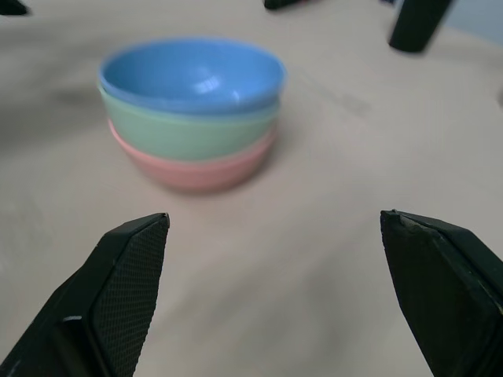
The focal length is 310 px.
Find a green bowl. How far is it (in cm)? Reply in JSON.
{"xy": [191, 137], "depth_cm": 19.8}
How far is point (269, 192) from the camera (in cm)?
26.7
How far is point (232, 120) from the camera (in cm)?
19.8
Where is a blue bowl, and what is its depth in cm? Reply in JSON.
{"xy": [207, 76], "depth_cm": 29.2}
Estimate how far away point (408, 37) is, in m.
0.471
